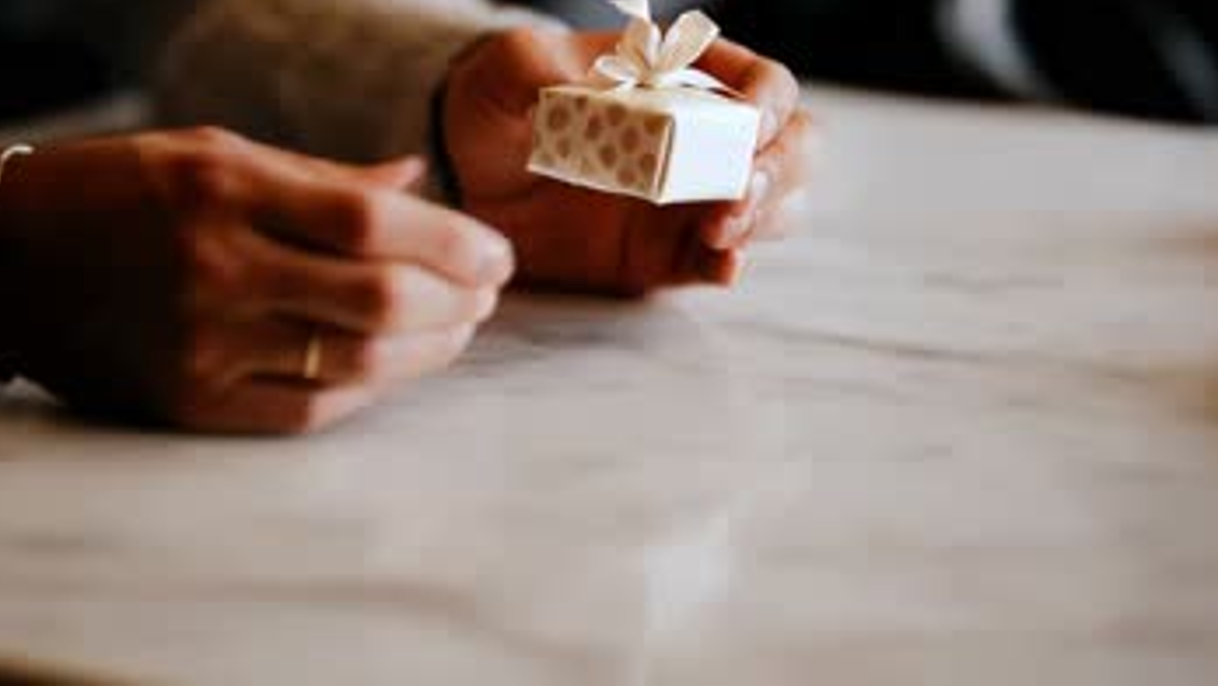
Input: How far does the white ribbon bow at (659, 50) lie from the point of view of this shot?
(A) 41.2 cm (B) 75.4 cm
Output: (B)
